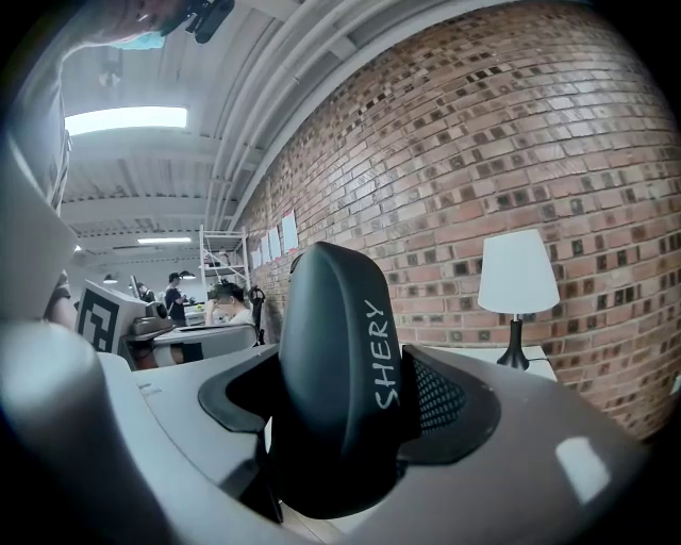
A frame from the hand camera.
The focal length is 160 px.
the surface at column 354, row 226 depth (from camera): 75.2 cm
the surface at column 322, row 215 z distance from camera: 90.5 cm
sensor-to-surface at column 206, row 254 distance: 162.0 cm
the surface at column 231, row 198 depth from viewpoint: 243.6 cm
the surface at column 482, row 320 camera range: 41.5 cm
measured distance the surface at column 398, row 280 to the surface at column 206, row 254: 215.1 cm
the surface at column 398, row 280 depth value: 62.3 cm
the surface at column 369, row 241 range from camera: 70.2 cm
